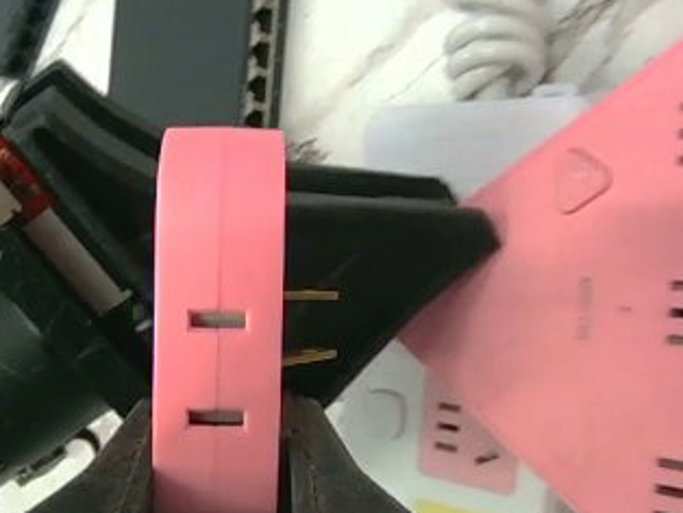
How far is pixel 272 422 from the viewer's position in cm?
10.5

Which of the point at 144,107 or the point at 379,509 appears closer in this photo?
the point at 379,509

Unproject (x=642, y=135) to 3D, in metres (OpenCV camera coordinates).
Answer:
(0.066, -0.026, 0.196)

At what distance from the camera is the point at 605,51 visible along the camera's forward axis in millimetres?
278

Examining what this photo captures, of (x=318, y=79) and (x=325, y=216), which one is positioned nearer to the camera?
(x=325, y=216)

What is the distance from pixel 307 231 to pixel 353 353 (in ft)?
0.119

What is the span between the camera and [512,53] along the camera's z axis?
28.9cm

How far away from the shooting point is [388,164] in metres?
0.294

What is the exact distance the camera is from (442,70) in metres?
0.319

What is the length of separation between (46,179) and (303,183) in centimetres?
8.1

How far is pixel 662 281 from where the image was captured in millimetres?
195

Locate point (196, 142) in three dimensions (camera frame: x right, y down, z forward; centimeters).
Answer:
(-1.8, -1.4, 10.7)

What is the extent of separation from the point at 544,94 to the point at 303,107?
11.8 centimetres

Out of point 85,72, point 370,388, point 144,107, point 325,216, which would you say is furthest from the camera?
point 85,72

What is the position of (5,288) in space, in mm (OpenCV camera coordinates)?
(-74, 7, 181)

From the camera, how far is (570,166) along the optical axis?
0.211 metres

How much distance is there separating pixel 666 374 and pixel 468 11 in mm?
158

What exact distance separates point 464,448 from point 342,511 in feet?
0.598

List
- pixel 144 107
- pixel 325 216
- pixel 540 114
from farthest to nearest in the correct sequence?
pixel 144 107, pixel 540 114, pixel 325 216

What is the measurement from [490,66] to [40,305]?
0.571 ft

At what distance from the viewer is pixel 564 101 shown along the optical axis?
256 millimetres

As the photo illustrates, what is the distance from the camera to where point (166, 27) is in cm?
39.1

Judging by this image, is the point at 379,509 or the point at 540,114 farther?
the point at 540,114
